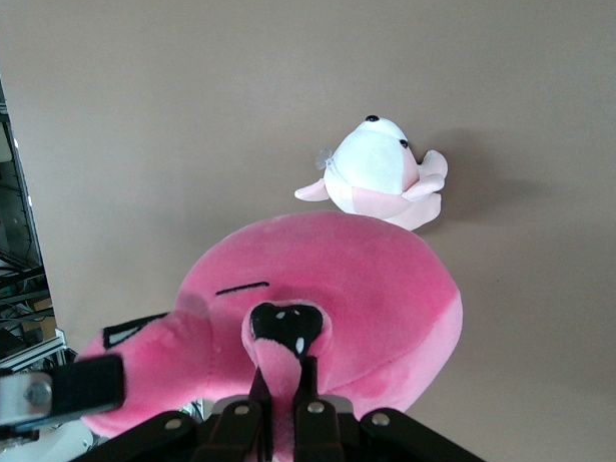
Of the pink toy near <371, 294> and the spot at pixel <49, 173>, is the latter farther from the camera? yes
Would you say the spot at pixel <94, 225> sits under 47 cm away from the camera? no
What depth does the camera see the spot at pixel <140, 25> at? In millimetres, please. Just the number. 777
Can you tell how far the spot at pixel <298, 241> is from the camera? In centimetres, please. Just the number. 20.4
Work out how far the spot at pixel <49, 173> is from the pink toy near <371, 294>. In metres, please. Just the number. 1.265
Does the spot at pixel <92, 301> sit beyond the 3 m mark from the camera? no
